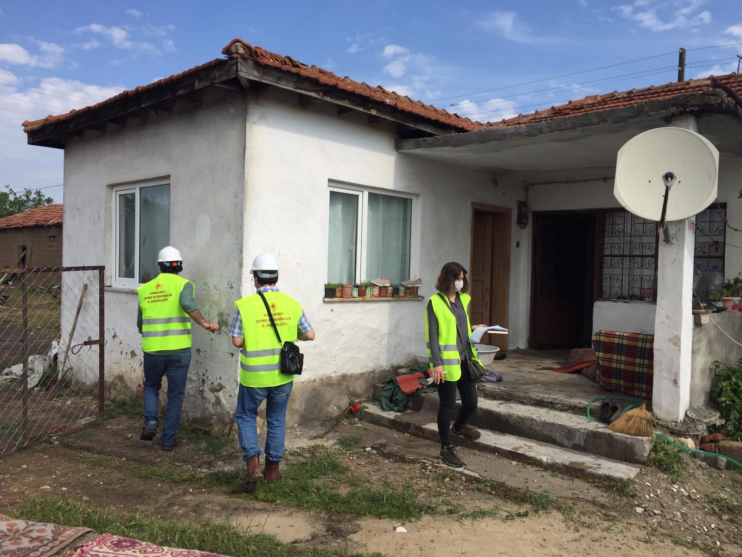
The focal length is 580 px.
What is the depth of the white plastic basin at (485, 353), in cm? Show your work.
Opposite edges: (475, 349), (500, 349)
Actual size ≈ 27.3 cm
Size in pixels = 500 − 475 = 25 px
Depth = focal length × actual size / size in pixels = 580 × 27.3 / 25 = 633.4 cm
